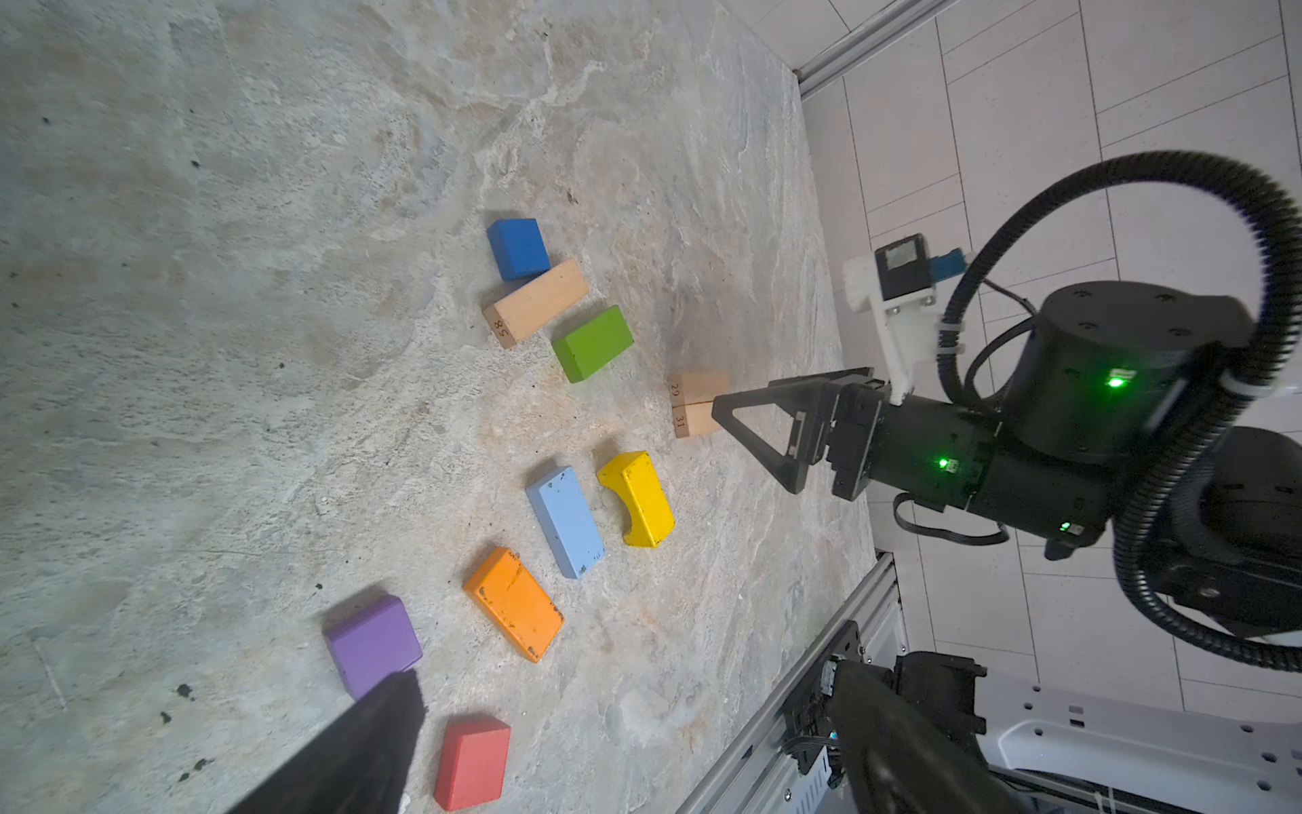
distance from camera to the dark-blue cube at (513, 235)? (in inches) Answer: About 11 inches
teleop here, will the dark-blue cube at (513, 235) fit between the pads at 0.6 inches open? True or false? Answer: False
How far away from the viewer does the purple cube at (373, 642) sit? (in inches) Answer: About 8 inches
